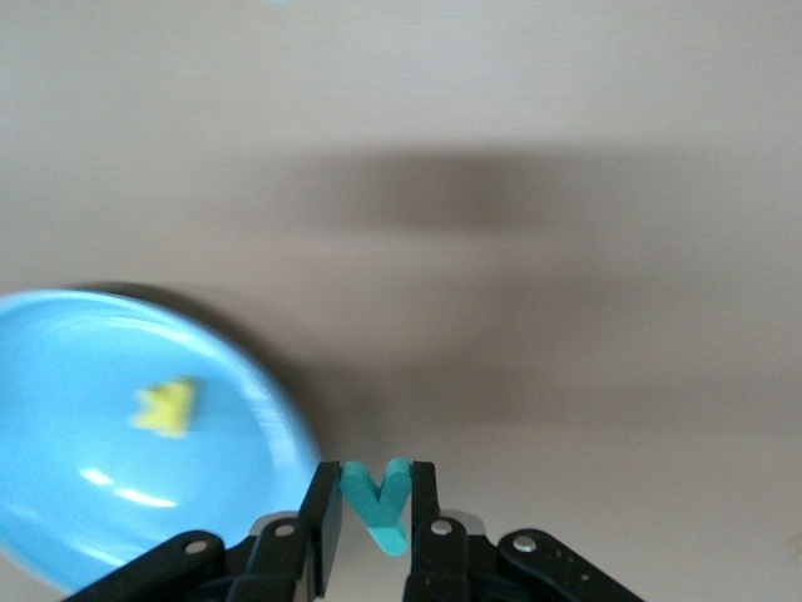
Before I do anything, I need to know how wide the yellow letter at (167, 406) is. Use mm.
The yellow letter at (167, 406) has a width of 27 mm.
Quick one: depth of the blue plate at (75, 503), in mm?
Along the camera's viewing axis, the blue plate at (75, 503) is 272 mm out.
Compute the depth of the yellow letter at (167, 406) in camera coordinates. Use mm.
The distance from the camera to the yellow letter at (167, 406) is 238 mm.
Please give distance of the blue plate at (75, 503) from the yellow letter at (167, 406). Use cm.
The 3D distance between the blue plate at (75, 503) and the yellow letter at (167, 406) comes to 9.8 cm.
